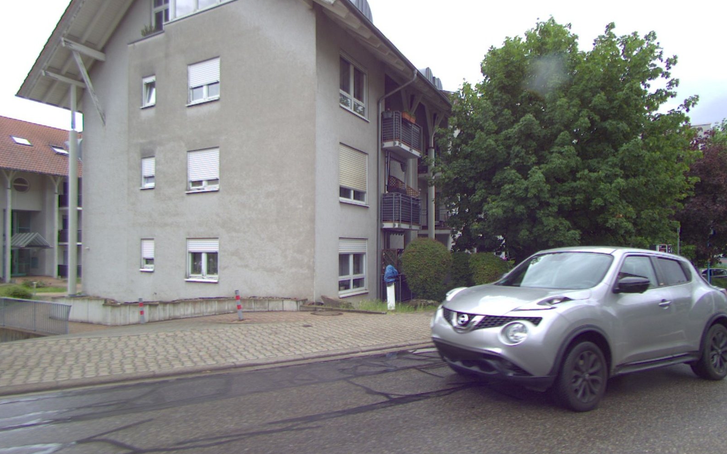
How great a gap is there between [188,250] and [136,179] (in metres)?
3.47

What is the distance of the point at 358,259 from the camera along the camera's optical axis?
50.1ft

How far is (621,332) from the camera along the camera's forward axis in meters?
4.74

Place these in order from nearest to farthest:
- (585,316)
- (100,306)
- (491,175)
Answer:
(585,316), (491,175), (100,306)

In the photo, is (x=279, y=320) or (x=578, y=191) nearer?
(x=279, y=320)

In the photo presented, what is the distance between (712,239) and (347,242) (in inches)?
685

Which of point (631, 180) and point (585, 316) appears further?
point (631, 180)

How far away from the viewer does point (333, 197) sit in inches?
524

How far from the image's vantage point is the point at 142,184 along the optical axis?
15486mm

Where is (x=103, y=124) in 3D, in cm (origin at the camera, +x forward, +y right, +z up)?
(1754, -1034, 393)

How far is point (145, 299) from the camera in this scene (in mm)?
15071

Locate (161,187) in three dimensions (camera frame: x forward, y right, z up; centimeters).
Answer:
(1499, -685, 129)

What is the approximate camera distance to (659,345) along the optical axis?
5.07 meters

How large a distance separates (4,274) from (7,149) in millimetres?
8911

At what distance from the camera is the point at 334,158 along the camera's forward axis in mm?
13407

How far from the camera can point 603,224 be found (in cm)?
1539

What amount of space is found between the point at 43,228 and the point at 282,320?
35.7 m

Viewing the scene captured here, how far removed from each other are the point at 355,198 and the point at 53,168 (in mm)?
30466

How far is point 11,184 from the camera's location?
3370 cm

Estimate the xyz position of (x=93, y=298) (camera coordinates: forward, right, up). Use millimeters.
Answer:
(15632, -9692, -2457)

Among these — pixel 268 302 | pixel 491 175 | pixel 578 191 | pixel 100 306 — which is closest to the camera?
pixel 268 302

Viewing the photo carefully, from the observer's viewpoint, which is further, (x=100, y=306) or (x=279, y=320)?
(x=100, y=306)

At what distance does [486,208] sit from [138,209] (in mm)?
11731
